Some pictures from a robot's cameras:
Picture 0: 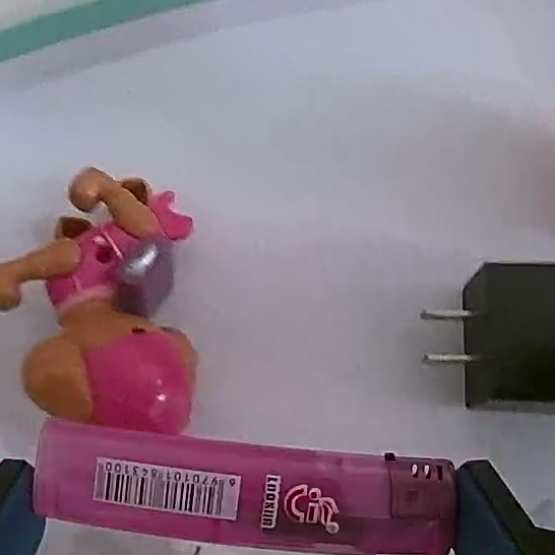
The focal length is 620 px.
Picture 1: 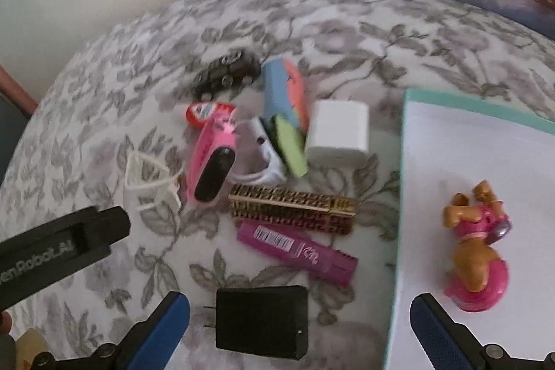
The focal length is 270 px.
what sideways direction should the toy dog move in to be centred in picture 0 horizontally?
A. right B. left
A. right
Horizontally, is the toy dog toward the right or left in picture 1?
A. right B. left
A. right
